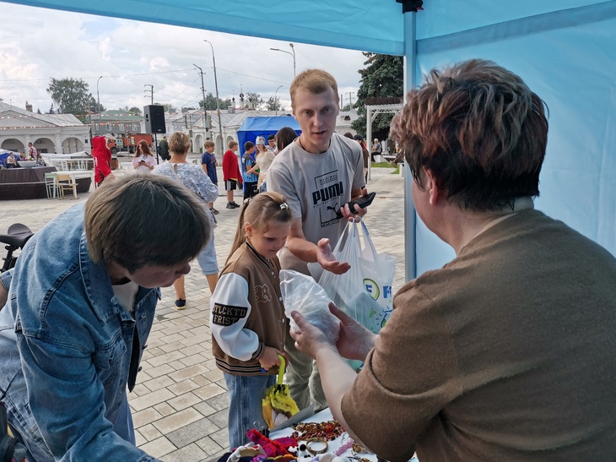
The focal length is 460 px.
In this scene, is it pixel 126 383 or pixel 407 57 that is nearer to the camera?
pixel 126 383

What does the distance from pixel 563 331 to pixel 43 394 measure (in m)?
1.14

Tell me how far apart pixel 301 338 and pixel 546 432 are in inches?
28.9

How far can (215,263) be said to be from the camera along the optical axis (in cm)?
522

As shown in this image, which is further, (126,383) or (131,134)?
(131,134)

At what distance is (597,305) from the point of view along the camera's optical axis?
0.81m

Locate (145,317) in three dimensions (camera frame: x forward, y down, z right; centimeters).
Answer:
(152, 28, -53)

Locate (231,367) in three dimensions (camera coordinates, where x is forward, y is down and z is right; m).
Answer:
(2.22, 0.66, -0.37)

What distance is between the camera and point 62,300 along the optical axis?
1.13m

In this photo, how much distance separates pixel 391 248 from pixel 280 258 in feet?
18.5

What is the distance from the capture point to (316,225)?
8.56 feet

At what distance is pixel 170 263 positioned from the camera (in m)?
1.14

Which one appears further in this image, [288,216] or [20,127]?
[20,127]

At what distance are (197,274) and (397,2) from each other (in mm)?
5141

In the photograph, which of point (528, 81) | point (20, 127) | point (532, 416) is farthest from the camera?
point (20, 127)

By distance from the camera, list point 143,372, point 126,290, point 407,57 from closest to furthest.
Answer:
point 126,290 < point 407,57 < point 143,372

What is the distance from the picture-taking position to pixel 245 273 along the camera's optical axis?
2175mm

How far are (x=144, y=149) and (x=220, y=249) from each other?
2.18m

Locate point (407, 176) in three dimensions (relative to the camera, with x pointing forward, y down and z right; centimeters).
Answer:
(298, -35, 64)

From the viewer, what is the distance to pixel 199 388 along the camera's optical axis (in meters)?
3.62

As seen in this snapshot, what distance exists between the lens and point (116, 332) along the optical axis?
4.19ft

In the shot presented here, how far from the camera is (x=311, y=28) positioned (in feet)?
8.66

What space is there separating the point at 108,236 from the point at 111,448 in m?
0.54
